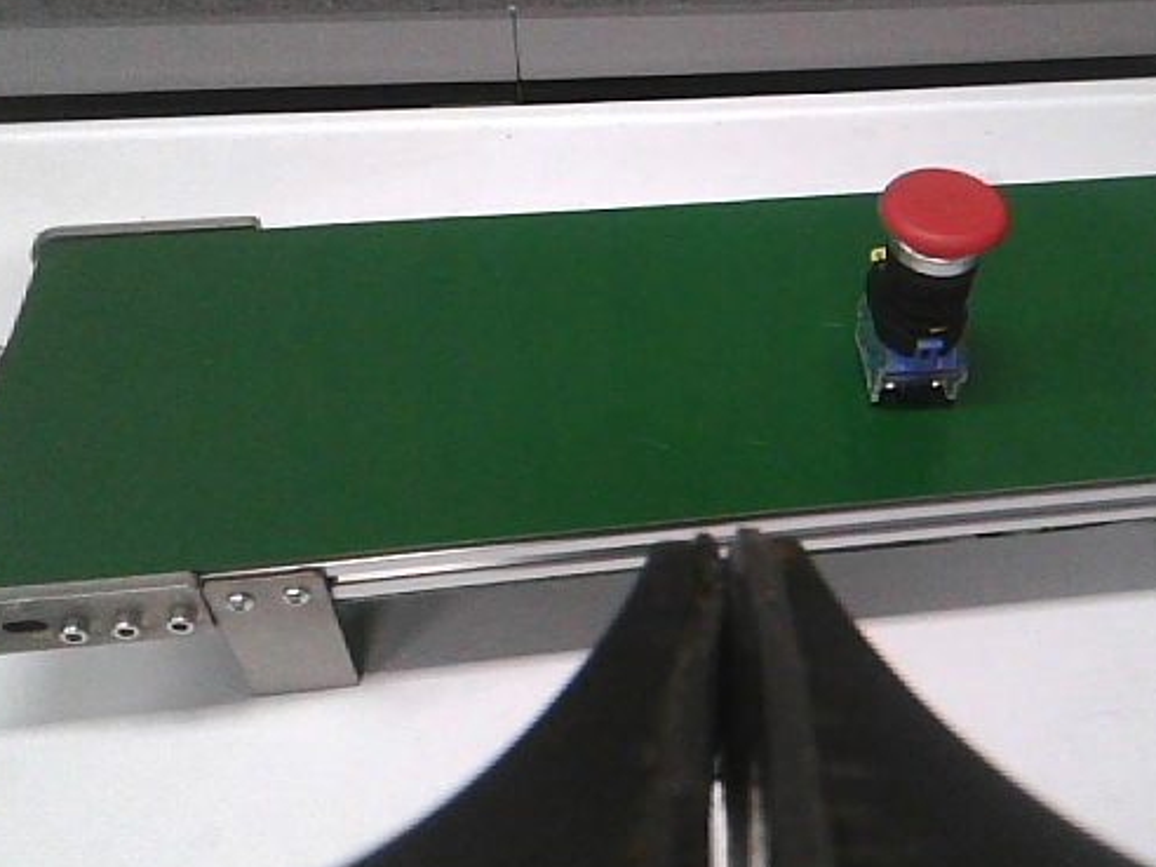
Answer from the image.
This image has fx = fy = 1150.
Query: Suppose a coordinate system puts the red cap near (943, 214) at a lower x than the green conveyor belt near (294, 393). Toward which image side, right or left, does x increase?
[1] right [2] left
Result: 2
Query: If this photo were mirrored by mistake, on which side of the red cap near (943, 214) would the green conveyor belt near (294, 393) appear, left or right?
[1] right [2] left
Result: 1
